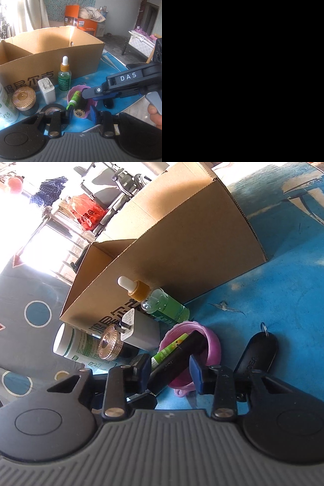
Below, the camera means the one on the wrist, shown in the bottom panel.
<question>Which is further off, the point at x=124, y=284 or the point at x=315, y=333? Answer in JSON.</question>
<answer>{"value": "point at x=124, y=284"}</answer>
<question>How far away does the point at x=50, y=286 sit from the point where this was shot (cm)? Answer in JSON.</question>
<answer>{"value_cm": 139.0}</answer>
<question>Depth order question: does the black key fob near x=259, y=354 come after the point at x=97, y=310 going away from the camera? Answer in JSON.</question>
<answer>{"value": false}</answer>
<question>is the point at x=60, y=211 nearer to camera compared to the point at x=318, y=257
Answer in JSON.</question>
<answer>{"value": false}</answer>
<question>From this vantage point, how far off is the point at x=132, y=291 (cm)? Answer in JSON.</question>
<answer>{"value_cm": 20.9}</answer>
